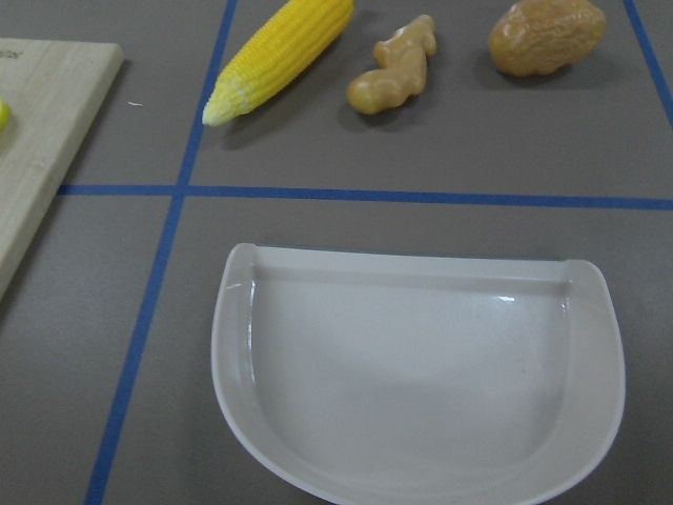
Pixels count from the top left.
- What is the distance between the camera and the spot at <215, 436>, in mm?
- 286 mm
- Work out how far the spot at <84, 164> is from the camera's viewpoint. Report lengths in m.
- 0.393 m
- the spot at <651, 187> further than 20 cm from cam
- yes
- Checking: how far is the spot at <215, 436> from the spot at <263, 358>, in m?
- 0.053 m
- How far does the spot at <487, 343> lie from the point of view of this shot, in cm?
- 30.9 cm
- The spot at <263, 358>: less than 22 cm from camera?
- no
